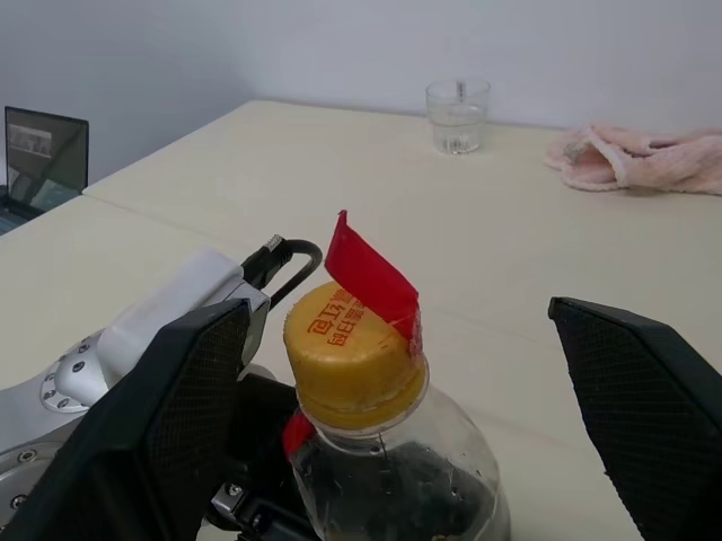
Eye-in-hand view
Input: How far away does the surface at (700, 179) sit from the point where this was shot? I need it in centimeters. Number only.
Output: 47.7
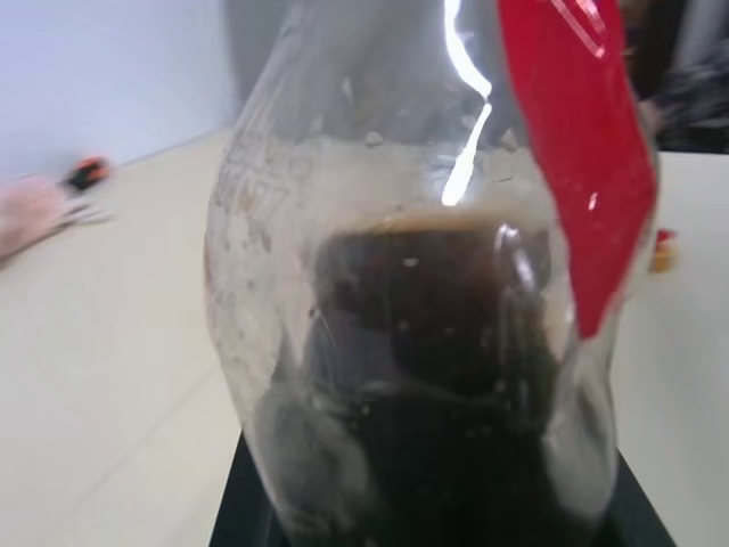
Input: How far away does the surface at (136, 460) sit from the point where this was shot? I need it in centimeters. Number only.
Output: 20.5
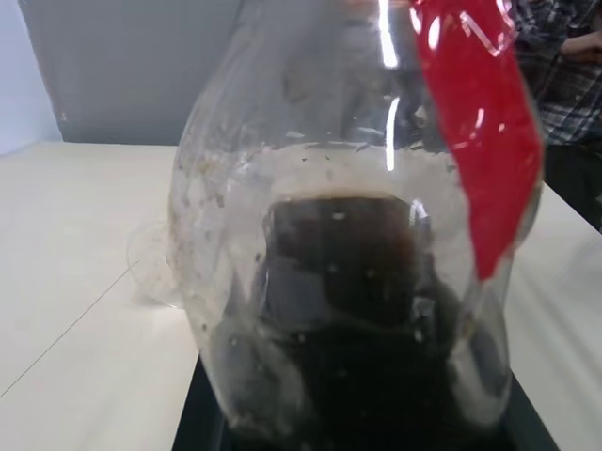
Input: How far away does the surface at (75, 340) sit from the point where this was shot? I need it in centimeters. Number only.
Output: 24.6
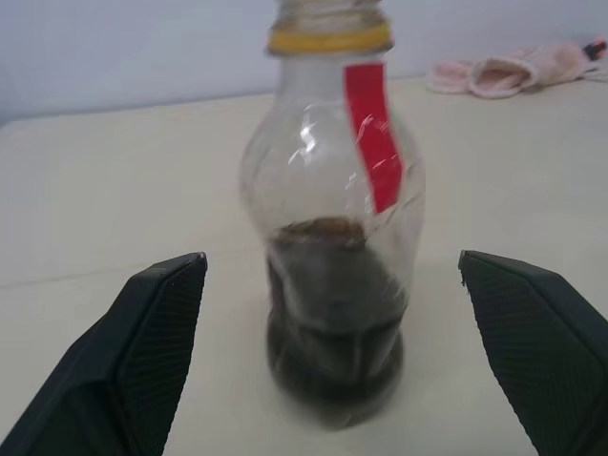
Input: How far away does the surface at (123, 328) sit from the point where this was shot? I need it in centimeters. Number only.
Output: 6.3
